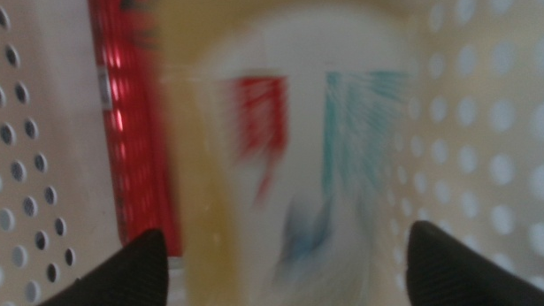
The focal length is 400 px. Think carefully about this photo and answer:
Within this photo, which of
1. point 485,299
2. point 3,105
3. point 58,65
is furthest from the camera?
point 58,65

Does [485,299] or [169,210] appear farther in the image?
[169,210]

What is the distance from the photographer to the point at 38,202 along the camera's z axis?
18.3 cm

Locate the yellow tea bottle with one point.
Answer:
(281,155)

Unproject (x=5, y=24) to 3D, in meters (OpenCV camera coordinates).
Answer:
(-0.120, -0.058, 0.182)

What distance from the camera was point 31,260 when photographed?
0.570 ft

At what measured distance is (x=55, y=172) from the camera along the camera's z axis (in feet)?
0.64

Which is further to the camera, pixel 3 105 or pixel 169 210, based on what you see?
pixel 169 210

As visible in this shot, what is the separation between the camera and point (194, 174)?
206 mm

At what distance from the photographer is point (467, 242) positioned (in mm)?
228

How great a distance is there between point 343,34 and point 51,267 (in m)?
0.18

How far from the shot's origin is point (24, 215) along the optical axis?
17.5 centimetres

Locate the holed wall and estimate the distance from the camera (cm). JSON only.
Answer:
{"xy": [26, 172], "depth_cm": 18.0}

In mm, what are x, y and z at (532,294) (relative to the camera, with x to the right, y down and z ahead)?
(51, 28, 78)

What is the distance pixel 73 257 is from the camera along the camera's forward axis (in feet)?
0.64

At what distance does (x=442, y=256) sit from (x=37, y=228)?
168 mm

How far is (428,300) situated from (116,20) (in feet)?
0.57

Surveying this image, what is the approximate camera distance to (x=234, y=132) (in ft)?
0.69

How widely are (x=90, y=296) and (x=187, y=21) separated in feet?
0.48
